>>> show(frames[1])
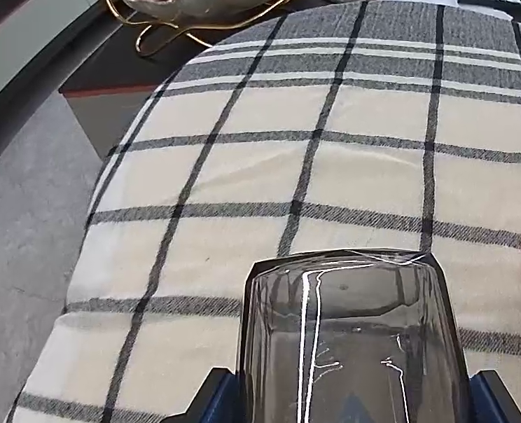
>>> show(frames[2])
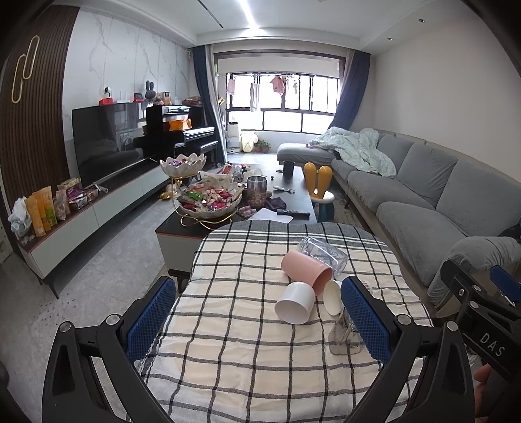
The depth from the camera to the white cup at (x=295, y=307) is 12.8 in.
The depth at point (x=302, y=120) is 167.5 in.
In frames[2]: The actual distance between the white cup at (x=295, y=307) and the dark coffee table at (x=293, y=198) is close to 33.3 in.
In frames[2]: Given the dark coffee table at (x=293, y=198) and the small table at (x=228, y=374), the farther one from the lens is the dark coffee table.
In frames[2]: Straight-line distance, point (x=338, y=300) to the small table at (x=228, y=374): 9.8 in.
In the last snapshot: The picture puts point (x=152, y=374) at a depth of 8.9 in.
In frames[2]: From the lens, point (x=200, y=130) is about 101.7 in away.
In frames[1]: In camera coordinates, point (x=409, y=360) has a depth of 3.8 in.
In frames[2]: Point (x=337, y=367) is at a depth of 10.1 in.
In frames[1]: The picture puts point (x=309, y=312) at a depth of 4.3 in.
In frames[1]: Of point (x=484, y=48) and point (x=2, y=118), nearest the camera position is point (x=484, y=48).
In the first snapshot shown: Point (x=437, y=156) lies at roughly 8.1 in from the camera.
